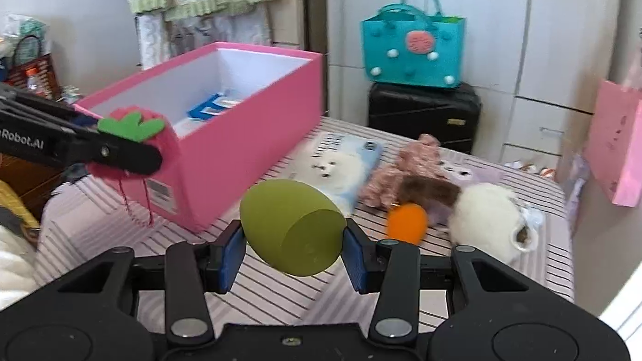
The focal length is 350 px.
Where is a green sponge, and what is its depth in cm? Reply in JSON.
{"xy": [291, 223], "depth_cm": 12.4}
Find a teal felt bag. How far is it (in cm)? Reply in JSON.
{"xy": [412, 47], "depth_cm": 90.5}
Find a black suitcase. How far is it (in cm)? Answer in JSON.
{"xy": [448, 114], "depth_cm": 93.1}
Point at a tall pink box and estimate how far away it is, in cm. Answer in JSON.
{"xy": [214, 160], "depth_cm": 33.1}
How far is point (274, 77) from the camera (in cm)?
54.0
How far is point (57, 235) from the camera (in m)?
0.33
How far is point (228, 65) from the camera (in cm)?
57.7
